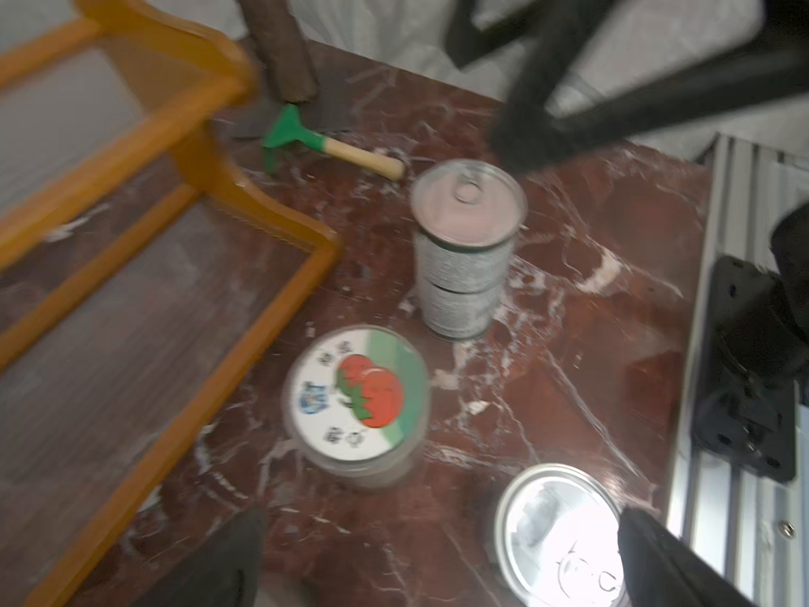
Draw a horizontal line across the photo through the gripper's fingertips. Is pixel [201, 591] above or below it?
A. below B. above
A.
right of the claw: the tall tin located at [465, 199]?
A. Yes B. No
A.
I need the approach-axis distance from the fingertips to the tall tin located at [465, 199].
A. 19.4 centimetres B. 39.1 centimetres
A.
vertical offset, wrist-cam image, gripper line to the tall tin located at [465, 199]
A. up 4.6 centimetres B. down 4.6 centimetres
A.
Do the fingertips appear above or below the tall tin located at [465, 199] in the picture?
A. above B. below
B.
